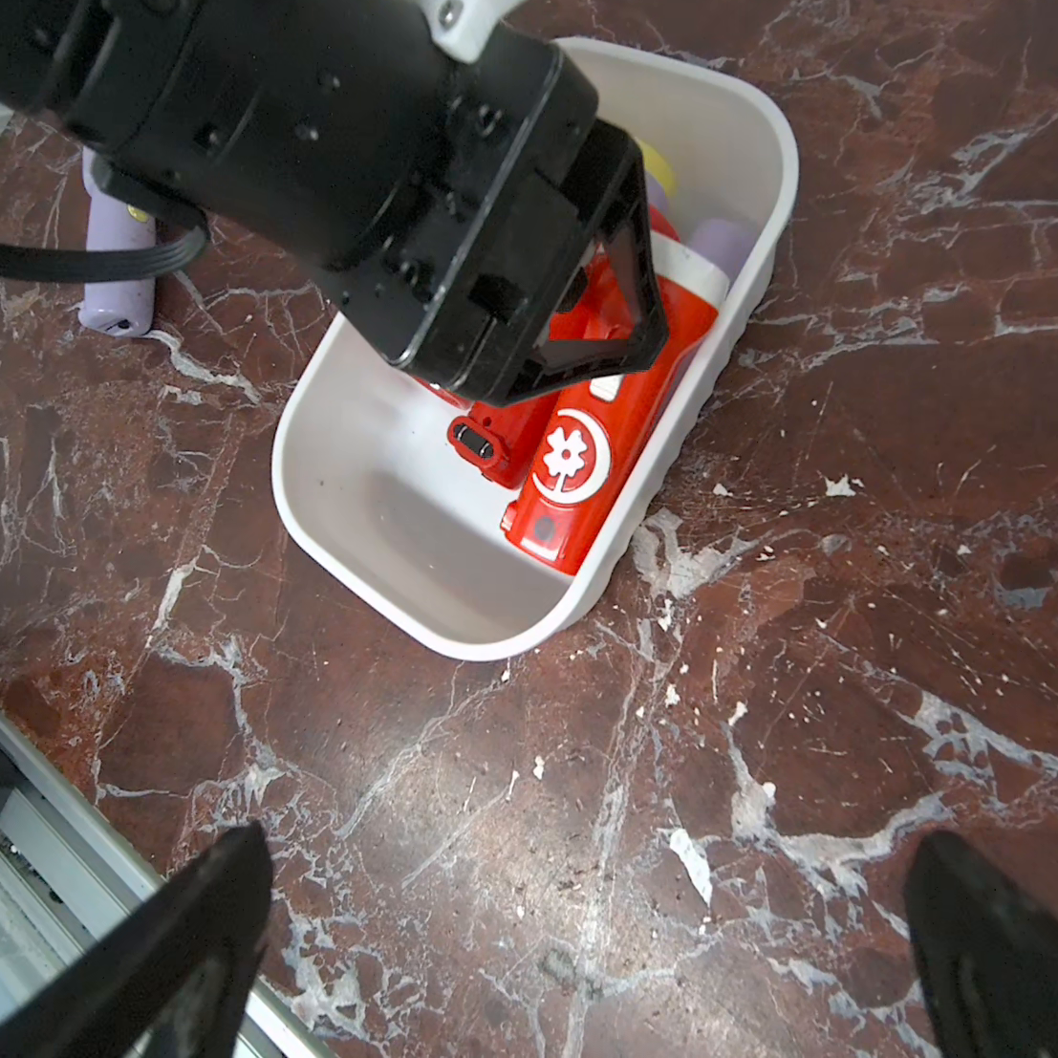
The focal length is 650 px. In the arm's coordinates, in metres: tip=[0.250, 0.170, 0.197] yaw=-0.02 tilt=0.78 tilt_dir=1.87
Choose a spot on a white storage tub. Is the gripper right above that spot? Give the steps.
White storage tub: pixel (390, 510)
Spot straight below the gripper: (722, 744)
Error right in the picture ≈ -0.164 m
Error up in the picture ≈ 0.102 m
Picture right, in the arm's axes = (cos(yaw), sin(yaw)) = (cos(-0.02), sin(-0.02)) = (1.000, -0.020)
Picture up, in the arm's axes = (-sin(yaw), cos(yaw)) = (0.020, 1.000)
Move = error right × picture right + error up × picture up = -0.164 × (1.000, -0.020) + 0.102 × (0.020, 1.000) = (-0.162, 0.105) m
Goal = tip + move = (0.250, 0.170) + (-0.162, 0.105) = (0.088, 0.275) m
Distance to move = √((-0.162)² + 0.105²) = 0.193 m
Lined up (within 0.02 m)? 0.193 ≥ 0.02, so no
